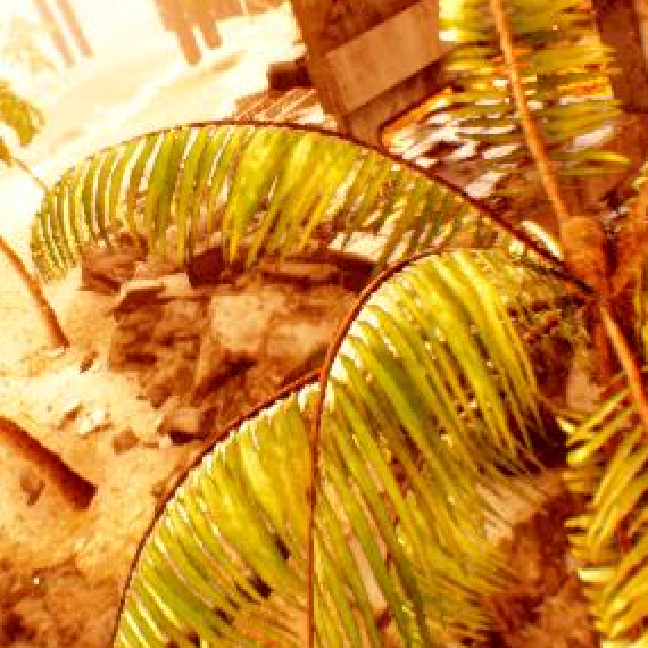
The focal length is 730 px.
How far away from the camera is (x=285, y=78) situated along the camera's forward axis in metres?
8.45

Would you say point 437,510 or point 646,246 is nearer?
point 437,510

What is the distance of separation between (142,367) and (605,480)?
15.3m

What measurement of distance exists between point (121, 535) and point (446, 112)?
993cm

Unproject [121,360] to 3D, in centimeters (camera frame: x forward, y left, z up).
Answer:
(1788, 513, -88)

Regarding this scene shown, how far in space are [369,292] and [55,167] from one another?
6051 centimetres

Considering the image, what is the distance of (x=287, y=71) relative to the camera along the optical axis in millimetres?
8325

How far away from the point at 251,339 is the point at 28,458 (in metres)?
4.94

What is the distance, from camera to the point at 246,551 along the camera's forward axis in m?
3.14

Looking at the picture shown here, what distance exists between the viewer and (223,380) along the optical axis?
15.5 metres

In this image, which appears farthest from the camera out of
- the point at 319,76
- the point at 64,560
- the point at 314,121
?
the point at 314,121

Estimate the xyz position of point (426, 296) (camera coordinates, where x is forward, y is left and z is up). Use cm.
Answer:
(248, -31, 10)

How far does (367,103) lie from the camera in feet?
26.4

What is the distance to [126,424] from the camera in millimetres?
15687

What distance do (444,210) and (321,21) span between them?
4.97 m

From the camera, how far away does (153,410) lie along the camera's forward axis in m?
15.8

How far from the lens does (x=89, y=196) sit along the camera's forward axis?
336cm

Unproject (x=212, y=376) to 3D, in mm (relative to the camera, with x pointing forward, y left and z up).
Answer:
(15512, 2450, -1057)

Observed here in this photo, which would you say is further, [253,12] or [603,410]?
[253,12]

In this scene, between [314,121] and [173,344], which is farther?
[314,121]

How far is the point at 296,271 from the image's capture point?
16059 mm

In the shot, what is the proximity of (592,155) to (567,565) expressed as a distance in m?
7.05

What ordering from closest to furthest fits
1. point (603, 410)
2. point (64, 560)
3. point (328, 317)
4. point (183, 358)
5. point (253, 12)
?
1. point (603, 410)
2. point (64, 560)
3. point (328, 317)
4. point (183, 358)
5. point (253, 12)
